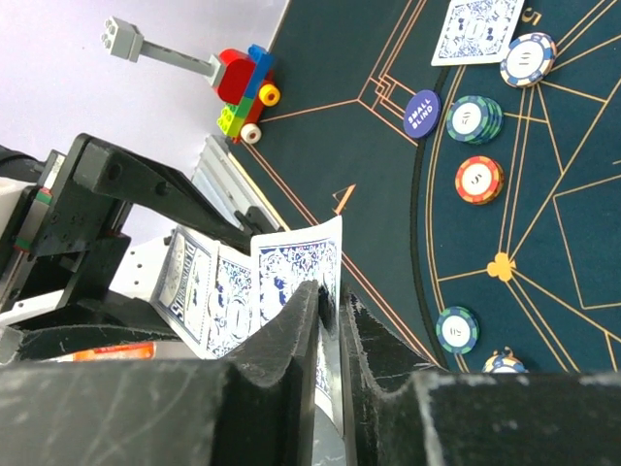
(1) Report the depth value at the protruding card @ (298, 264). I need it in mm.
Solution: About 159 mm.
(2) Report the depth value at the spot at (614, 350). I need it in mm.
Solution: About 284 mm.
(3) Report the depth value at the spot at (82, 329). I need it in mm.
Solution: About 225 mm.
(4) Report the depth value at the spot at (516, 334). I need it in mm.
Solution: About 336 mm.
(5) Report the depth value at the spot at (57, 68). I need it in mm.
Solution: About 571 mm.
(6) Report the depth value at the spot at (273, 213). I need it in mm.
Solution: About 605 mm.
